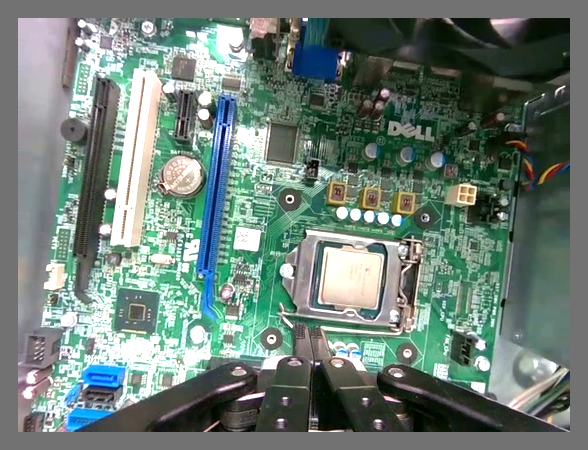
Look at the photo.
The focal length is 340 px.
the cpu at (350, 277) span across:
3.2 centimeters
